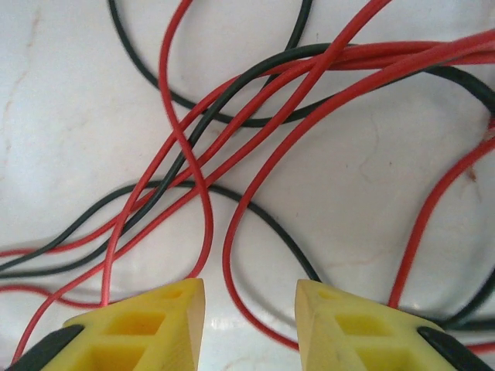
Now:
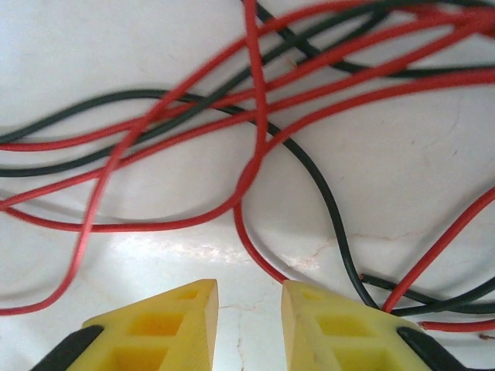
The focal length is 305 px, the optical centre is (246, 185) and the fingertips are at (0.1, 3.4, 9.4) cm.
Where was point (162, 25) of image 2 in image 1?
[129, 136]
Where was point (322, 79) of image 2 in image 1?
[244, 139]
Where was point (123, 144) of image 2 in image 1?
[115, 232]
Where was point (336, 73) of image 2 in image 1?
[252, 130]
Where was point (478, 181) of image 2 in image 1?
[426, 181]
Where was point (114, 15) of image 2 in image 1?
[101, 138]
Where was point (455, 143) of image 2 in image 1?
[386, 154]
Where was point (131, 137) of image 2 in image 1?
[119, 225]
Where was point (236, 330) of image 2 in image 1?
out of view
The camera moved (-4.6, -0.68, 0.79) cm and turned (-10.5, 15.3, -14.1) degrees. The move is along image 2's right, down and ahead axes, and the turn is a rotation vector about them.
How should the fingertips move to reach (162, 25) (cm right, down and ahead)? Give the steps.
In image 1: (129, 136)
Lens distortion: small
Without the rotation = (129, 136) rotated by (10.5, -15.3, 14.1) degrees = (39, 18)
Parallax in x = 39 - 162 = -123 px
Pixels from centre = 39 - 246 = -207 px
Depth = (focal length · move right - pixels from centre · move ahead) / parallax = (305 · (-4.6) - (-207) · 0.79) / (-123) = (-1403 - (-163.53)) / (-123) = -1239.47 / (-123) = 10.1 cm
Right of the camera = (x - centre x) · depth / focal length = (162 - 246) · 10.1 / 305 = -2.8 cm
Down from the camera = (y - centre y) · depth / focal length = (25 - 185) · 10.1 / 305 = -5.3 cm
From the fingertips = (right, down, depth) - fingertips = (-2.8, -5.3, 10.1) - (0.1, 3.4, 9.4) = (-2.9, -8.7, 0.7) cm
Would the fingertips close on that exact spot? no
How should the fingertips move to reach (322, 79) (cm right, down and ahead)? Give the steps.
In image 1: (244, 139)
Lens distortion: small
Without the rotation = (244, 139) rotated by (10.5, -15.3, 14.1) degrees = (179, 68)
Parallax in x = 179 - 322 = -143 px
Pixels from centre = 179 - 246 = -67 px
Depth = (focal length · move right - pixels from centre · move ahead) / parallax = (305 · (-4.6) - (-67) · 0.79) / (-143) = (-1403 - (-52.93)) / (-143) = -1350.07 / (-143) = 9.4 cm
Right of the camera = (x - centre x) · depth / focal length = (322 - 246) · 9.4 / 305 = 2.3 cm
Down from the camera = (y - centre y) · depth / focal length = (79 - 185) · 9.4 / 305 = -3.3 cm
From the fingertips = (right, down, depth) - fingertips = (2.3, -3.3, 9.4) - (0.1, 3.4, 9.4) = (2.2, -6.7, 0.0) cm
Would the fingertips close on that exact spot? no
